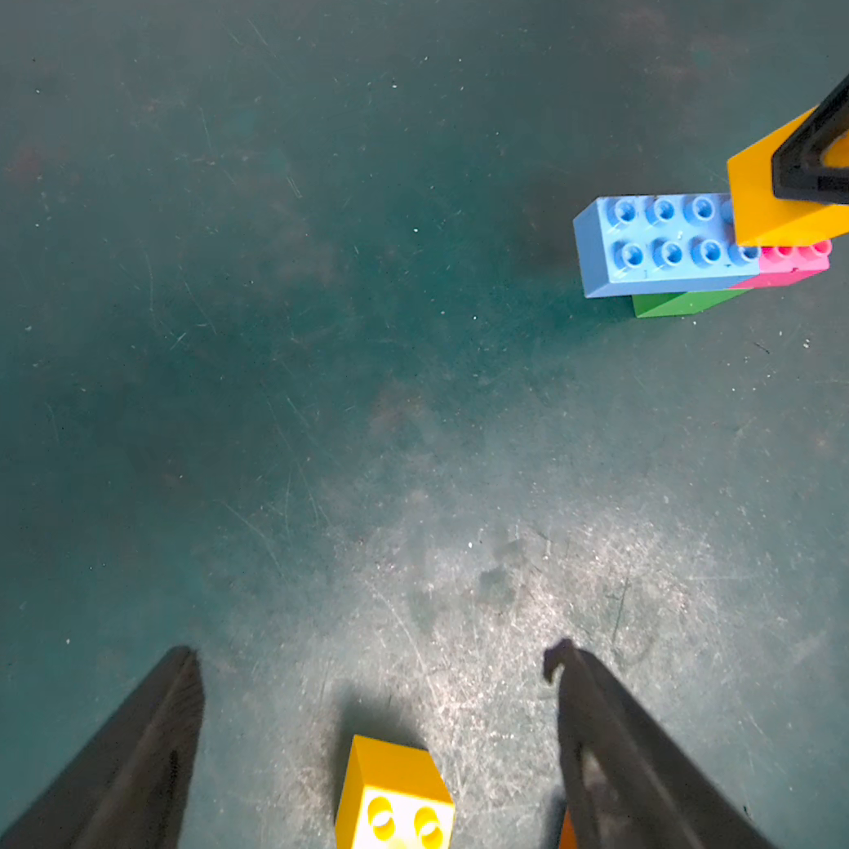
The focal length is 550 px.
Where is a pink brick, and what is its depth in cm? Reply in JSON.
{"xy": [789, 264], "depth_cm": 21.0}
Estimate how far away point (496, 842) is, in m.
0.214
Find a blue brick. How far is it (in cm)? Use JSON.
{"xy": [654, 243], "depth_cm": 20.3}
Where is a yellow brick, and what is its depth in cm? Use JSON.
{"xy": [397, 808], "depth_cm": 17.6}
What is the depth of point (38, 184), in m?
0.235
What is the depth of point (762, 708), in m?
0.237
